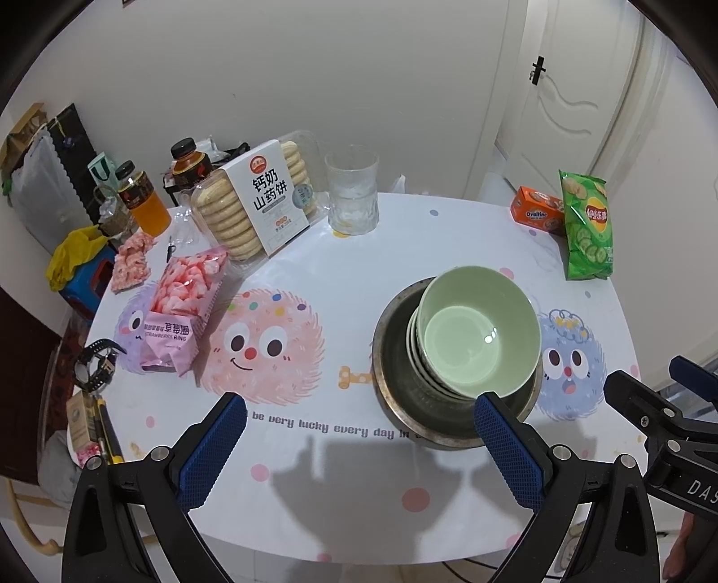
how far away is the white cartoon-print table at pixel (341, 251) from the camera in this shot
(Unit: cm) Approximately 39.5cm.
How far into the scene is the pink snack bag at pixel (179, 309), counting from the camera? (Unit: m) That's 0.270m.
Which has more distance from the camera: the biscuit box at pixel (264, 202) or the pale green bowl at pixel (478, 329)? It would be the biscuit box.
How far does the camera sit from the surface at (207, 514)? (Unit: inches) Looks like 8.7in.
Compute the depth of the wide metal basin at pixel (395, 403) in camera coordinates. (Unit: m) About 0.240m from the camera.
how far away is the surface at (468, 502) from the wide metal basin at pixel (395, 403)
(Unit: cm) They're about 15.2cm apart.
